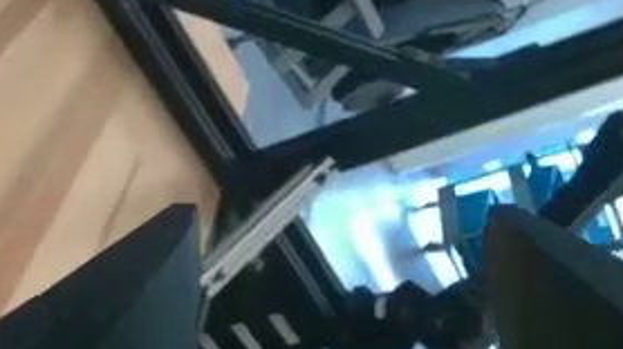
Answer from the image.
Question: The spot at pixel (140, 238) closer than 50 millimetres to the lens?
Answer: no

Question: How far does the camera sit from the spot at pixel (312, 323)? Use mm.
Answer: 748 millimetres

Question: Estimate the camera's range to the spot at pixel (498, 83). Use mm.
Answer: 573 millimetres

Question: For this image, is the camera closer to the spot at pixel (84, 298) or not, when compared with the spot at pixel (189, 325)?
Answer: yes

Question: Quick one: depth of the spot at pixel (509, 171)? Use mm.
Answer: 4807 millimetres

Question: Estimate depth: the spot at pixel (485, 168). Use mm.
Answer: 4865 millimetres

